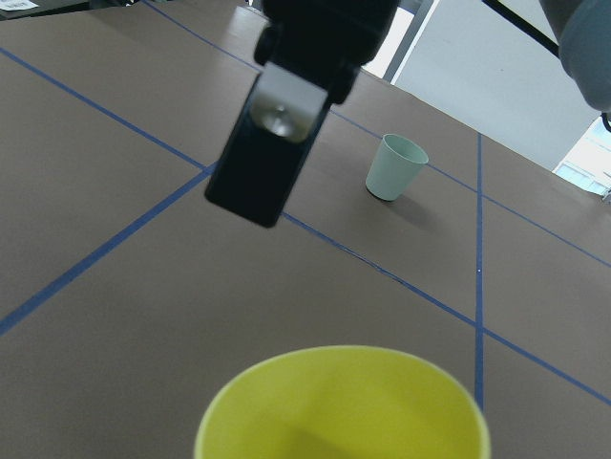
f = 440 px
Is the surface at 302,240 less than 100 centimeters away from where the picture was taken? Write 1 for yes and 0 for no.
1
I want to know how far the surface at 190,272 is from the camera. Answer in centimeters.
Depth: 44.0 centimeters.
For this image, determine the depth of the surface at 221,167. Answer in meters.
The surface at 221,167 sits about 0.139 meters away.
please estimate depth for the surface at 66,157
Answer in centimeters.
The surface at 66,157 sits about 49.0 centimeters away.
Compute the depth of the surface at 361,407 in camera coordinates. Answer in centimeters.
18.1 centimeters, roughly.
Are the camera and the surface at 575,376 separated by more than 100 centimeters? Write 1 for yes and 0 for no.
0
